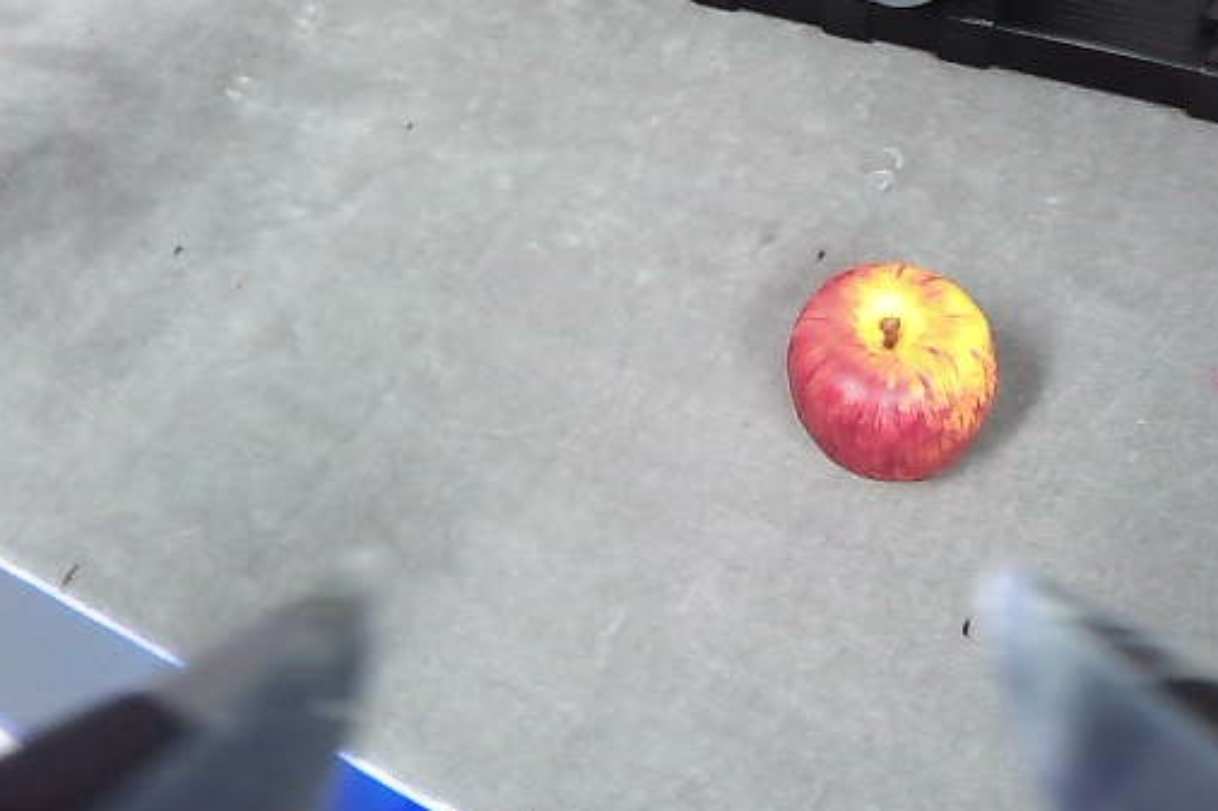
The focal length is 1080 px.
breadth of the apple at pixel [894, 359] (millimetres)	68
